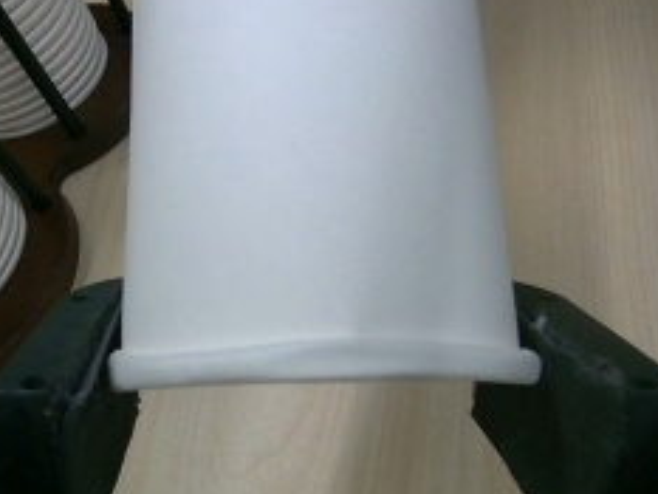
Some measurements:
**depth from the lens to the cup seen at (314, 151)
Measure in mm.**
It's about 66 millimetres away.

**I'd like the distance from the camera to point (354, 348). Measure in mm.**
It's roughly 64 millimetres from the lens.

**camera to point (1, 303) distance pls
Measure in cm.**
The depth is 20.4 centimetres.

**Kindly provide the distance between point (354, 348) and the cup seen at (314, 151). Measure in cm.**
Roughly 2.1 centimetres.

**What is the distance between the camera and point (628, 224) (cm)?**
The depth is 20.0 centimetres.

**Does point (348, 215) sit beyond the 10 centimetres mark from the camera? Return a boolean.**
false

